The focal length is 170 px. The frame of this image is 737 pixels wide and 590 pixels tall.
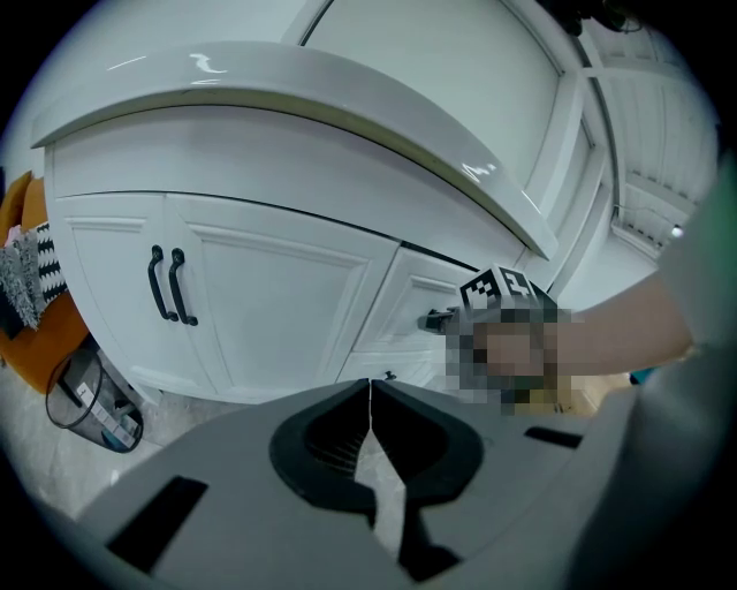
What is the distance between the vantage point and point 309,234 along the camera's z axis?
0.612 ft

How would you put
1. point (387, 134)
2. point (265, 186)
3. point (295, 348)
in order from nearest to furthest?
point (387, 134) < point (265, 186) < point (295, 348)

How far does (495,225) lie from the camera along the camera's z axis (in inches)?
9.45

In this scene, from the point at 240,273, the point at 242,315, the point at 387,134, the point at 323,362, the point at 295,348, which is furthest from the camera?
the point at 323,362

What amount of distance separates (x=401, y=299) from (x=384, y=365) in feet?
0.67

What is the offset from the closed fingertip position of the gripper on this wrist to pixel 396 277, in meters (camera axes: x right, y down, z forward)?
(0.035, -0.080, 0.144)

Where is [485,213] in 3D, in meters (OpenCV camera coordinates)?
(0.181, -0.125, 0.223)

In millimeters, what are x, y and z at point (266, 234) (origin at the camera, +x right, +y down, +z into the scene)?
(-112, -68, 173)

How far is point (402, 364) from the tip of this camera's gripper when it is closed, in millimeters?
350

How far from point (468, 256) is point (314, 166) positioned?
0.850ft

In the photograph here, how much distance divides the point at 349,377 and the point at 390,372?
11.3 cm

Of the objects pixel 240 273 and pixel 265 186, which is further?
pixel 240 273

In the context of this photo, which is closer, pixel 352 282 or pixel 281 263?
pixel 281 263

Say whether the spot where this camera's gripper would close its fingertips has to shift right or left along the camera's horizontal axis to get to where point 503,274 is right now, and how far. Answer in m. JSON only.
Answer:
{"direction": "right", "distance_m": 0.163}

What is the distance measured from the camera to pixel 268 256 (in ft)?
0.62

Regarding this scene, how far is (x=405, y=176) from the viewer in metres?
0.17

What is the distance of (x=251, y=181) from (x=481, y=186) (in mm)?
248

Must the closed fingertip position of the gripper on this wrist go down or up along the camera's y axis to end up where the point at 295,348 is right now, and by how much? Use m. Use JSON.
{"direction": "down", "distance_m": 0.042}

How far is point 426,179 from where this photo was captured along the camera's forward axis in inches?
7.00

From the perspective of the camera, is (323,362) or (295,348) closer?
(295,348)

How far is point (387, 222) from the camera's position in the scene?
202 millimetres

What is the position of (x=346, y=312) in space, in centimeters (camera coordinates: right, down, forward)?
(-3.4, 2.8, 27.1)

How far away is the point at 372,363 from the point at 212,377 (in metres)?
0.37

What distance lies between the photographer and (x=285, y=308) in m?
0.24

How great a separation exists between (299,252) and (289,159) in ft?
0.33

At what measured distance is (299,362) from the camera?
0.32 meters

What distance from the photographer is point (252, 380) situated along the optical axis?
1.058 ft
